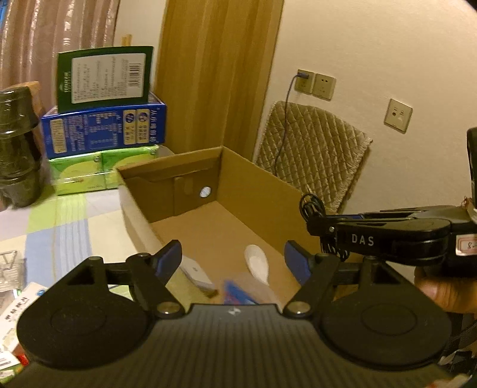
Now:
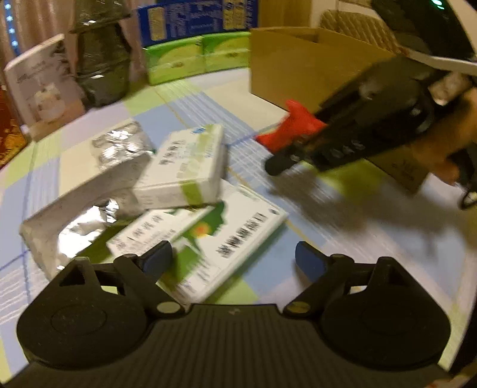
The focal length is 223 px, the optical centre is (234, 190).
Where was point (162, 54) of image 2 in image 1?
[63, 168]
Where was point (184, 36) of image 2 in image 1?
[84, 151]
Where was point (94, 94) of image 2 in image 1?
[9, 197]
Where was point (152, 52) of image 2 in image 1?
[54, 165]
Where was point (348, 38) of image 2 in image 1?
[252, 165]
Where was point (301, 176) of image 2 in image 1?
hidden
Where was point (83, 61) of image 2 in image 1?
out of view
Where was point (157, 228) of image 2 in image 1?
[5, 356]
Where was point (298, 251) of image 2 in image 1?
on the gripper
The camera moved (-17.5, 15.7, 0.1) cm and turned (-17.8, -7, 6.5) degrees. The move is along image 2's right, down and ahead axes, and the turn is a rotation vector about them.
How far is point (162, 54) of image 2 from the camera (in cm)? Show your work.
In image 1: (63, 168)
Lens distortion: too large to triangulate
Depth by eye ≈ 38.2 cm
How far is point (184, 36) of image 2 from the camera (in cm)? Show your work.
In image 1: (84, 151)
Lens distortion: too large to triangulate
Depth by eye ≈ 38.0 cm
